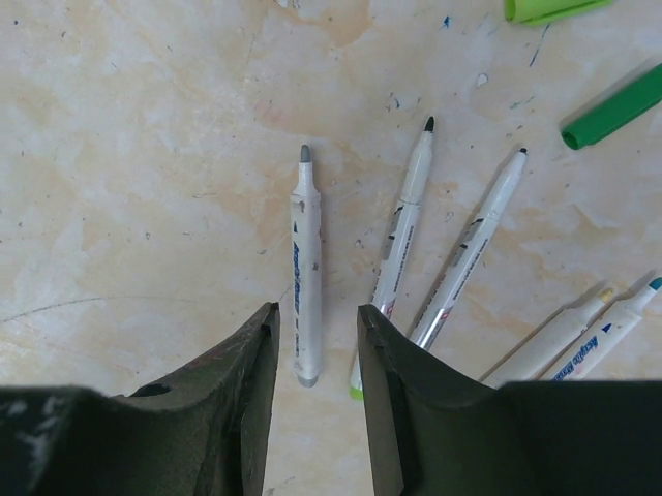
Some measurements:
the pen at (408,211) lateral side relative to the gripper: Right.
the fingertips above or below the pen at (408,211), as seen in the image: Below.
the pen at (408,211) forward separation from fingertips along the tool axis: 0.04 metres.
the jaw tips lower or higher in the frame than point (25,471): Higher.
